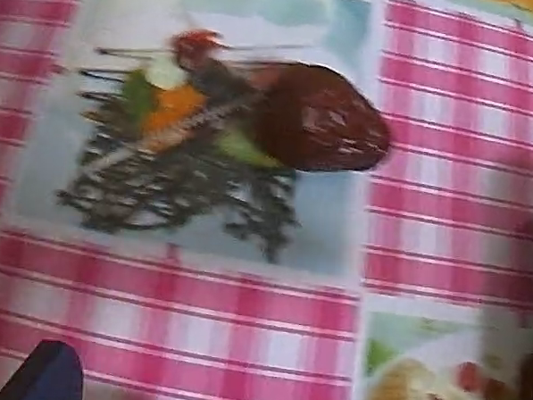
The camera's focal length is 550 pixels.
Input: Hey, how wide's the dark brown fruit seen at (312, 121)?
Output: 4.2 cm or so.
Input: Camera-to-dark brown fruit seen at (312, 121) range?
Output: 16.5 cm, roughly.
